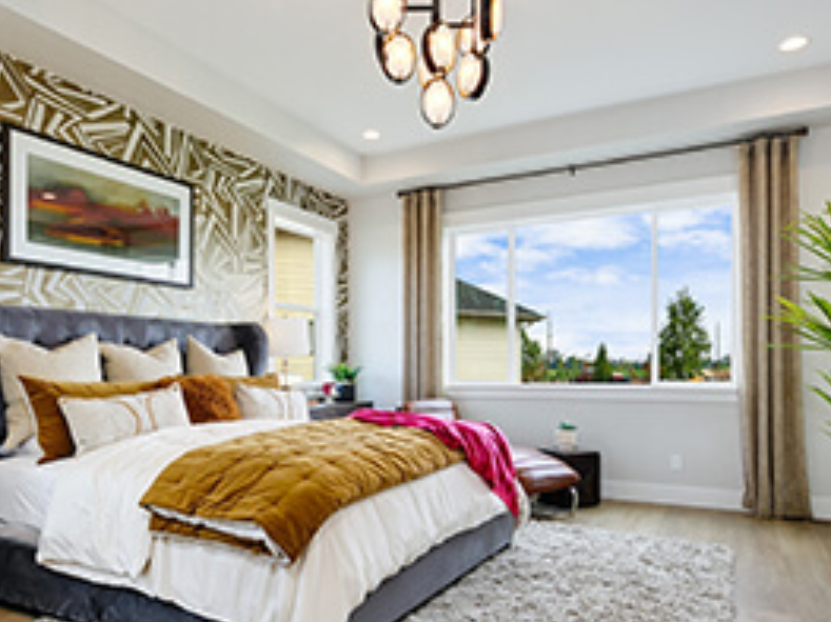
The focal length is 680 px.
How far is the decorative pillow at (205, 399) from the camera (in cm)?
364.3
